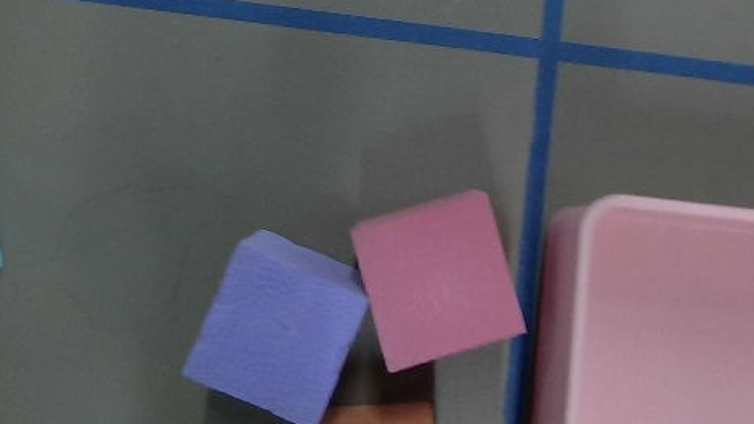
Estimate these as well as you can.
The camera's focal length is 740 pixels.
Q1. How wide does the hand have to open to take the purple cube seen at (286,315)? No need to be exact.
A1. 0.06 metres.

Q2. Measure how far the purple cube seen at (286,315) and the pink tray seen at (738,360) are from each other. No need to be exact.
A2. 0.22 metres.

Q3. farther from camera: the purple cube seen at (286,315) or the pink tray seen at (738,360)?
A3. The pink tray.

